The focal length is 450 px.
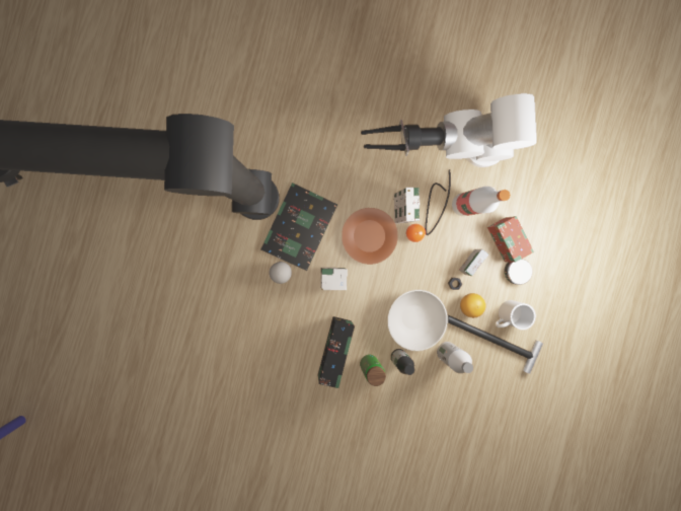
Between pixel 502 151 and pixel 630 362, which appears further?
pixel 630 362

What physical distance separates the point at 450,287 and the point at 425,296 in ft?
0.308

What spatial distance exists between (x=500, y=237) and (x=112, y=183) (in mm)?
1185

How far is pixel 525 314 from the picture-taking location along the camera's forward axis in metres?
1.445

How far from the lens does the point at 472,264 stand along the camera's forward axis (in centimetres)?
139.2

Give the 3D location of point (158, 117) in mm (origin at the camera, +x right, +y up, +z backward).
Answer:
(-538, 411, -1364)

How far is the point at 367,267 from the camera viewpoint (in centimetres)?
143.0

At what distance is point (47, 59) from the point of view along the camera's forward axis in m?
1.333

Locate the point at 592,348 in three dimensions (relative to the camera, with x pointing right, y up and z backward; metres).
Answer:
(0.858, -0.315, -1.504)

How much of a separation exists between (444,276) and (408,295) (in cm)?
14.0

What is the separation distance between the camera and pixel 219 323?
4.581 feet

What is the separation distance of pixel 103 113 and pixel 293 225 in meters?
0.640

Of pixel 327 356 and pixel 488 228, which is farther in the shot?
pixel 488 228

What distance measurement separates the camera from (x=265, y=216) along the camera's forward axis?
4.476 ft

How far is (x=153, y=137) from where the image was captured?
0.712 meters

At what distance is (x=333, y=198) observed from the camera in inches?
55.71

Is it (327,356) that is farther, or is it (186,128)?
(327,356)
